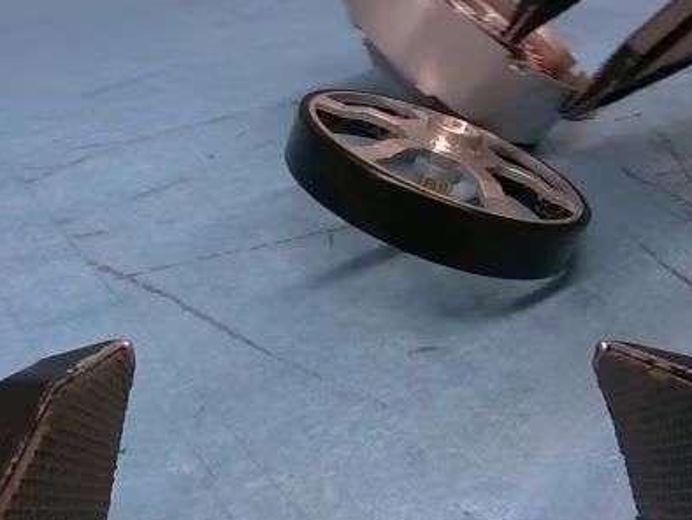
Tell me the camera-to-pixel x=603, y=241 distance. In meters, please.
0.210
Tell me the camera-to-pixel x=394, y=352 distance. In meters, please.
0.164
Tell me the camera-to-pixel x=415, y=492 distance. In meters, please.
0.131
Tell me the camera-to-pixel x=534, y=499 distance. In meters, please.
0.131
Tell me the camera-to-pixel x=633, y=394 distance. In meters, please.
0.094
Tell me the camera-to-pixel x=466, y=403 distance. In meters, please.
0.151
